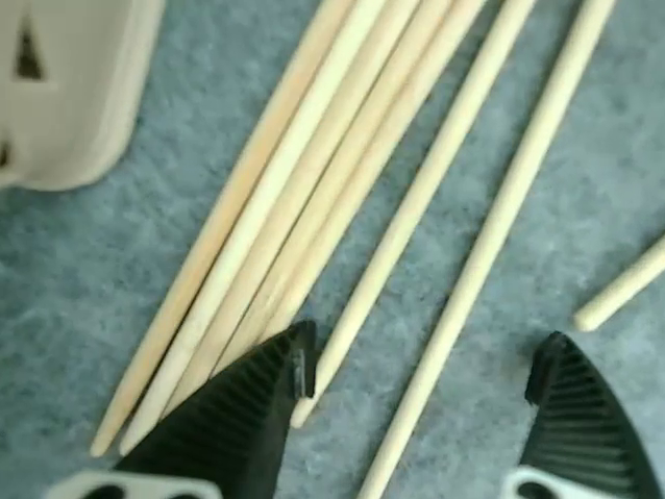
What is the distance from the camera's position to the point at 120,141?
10.9cm

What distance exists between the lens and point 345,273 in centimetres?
11.9

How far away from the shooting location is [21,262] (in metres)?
0.117

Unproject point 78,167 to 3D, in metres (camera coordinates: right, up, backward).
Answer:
(-0.058, 0.019, -0.110)

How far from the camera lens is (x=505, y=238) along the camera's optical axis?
0.376ft

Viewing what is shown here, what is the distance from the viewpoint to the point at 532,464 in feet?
0.265

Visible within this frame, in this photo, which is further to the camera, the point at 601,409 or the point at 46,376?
the point at 46,376

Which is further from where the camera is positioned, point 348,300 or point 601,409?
point 348,300

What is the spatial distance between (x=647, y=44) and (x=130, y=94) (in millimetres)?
116

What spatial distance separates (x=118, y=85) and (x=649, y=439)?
167mm

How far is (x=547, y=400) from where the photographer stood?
9.3cm

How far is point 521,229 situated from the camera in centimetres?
11.4

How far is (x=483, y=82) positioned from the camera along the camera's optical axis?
10.4cm

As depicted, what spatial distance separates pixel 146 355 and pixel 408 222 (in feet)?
0.243

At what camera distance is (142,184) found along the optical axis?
0.113m

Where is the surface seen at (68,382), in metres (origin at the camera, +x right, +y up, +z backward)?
(-0.070, -0.035, -0.127)

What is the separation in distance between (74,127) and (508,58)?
98 millimetres

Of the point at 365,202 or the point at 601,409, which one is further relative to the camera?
the point at 365,202

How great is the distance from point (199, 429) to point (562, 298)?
91mm

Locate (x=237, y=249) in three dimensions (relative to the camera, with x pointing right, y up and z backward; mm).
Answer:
(-23, 0, -113)

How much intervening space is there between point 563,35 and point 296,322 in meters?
0.092
